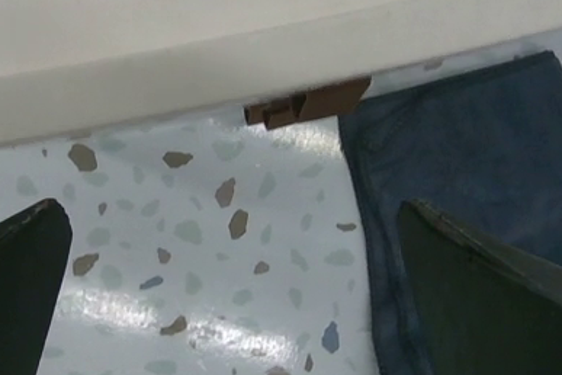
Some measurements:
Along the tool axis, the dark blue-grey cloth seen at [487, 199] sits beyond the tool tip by 13.0 cm.
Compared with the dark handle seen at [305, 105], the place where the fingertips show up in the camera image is lower.
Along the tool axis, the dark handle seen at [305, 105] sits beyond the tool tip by 4.7 cm.
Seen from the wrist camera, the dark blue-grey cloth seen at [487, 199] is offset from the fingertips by 16.9 cm to the right.
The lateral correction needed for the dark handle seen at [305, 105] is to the right.
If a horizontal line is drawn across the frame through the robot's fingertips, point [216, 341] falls below it.
